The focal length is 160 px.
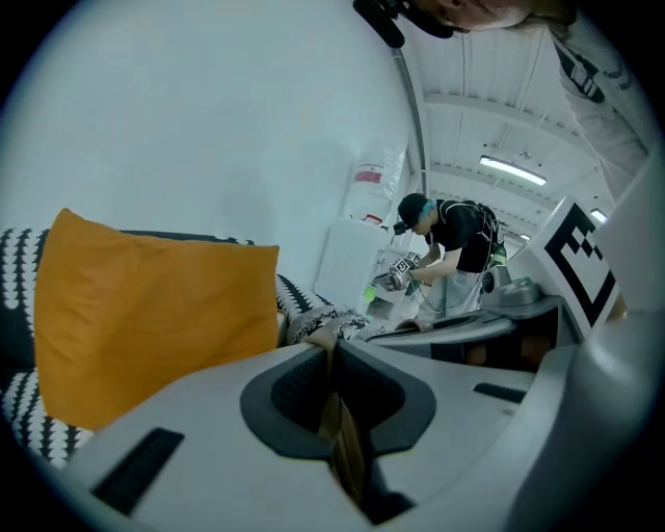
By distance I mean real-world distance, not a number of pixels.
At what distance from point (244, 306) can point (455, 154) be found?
154.92 inches

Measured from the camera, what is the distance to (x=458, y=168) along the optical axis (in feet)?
8.48

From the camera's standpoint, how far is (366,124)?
34.45 inches

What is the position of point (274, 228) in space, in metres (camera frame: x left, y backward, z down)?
(0.243, -0.630, -0.153)

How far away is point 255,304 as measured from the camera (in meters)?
0.28

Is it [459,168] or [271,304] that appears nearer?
[271,304]

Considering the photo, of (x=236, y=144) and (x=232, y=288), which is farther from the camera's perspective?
(x=236, y=144)

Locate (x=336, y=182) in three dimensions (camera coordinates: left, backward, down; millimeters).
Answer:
(-23, -839, -473)

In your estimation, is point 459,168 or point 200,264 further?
point 459,168

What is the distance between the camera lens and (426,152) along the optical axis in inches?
92.27

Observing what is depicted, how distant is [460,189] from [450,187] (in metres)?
0.29

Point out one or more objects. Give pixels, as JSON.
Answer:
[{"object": "plain white wall", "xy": [208, 125]}, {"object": "lit strip light", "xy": [516, 169]}]

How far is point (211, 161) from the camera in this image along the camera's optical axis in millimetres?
348

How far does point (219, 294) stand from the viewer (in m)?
0.23

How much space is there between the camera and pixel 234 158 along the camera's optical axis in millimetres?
400

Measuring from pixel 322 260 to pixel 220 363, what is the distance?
2.595 ft

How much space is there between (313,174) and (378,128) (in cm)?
89.1

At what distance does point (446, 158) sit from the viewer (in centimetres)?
247.1
